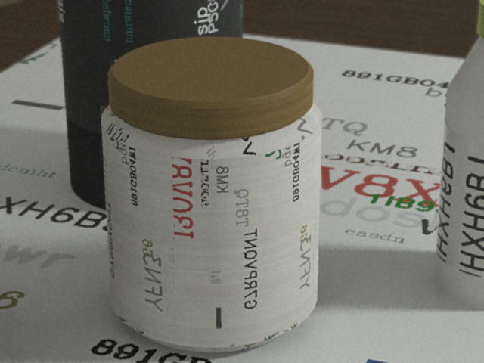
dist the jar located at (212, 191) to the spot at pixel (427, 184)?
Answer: 0.206 m
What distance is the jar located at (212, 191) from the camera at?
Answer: 0.446 m
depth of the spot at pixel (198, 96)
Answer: 0.442 m
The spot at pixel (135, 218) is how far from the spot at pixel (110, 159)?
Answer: 0.025 m
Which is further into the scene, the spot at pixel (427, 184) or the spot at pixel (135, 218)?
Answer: the spot at pixel (427, 184)
